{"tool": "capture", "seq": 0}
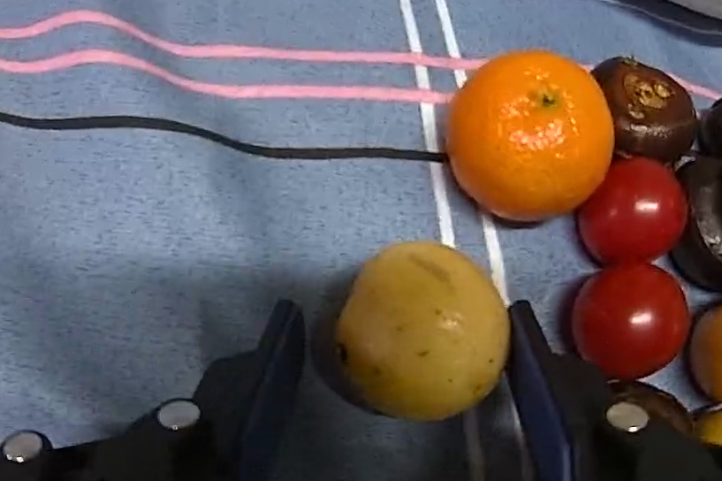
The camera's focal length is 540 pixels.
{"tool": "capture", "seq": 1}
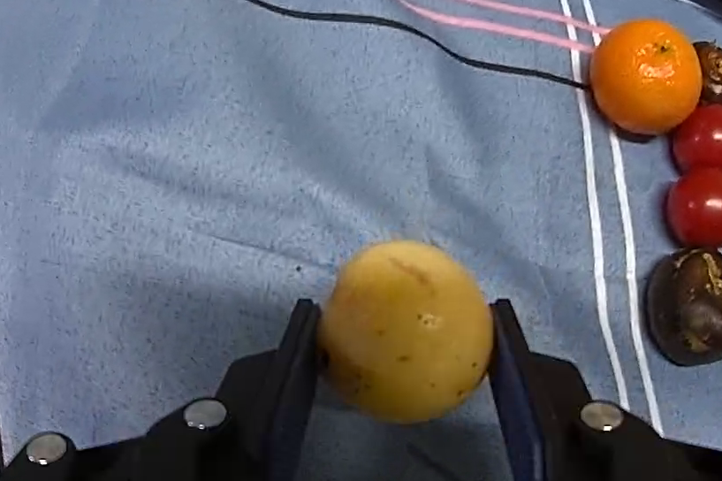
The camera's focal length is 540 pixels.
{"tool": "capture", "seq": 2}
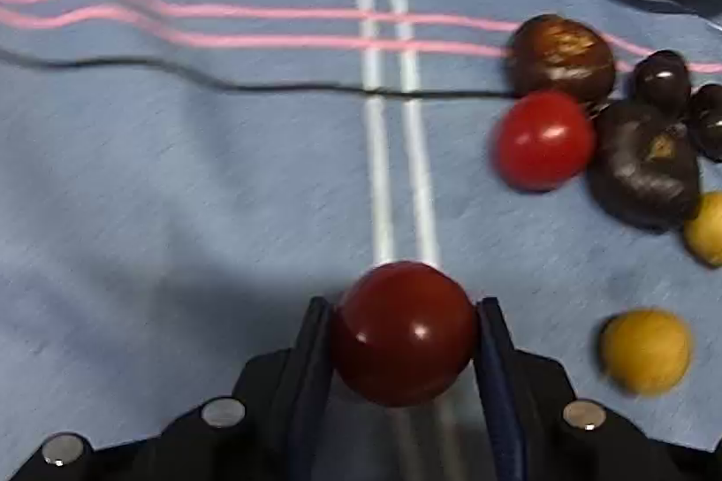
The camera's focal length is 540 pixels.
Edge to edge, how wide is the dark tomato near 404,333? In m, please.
Approx. 0.03 m
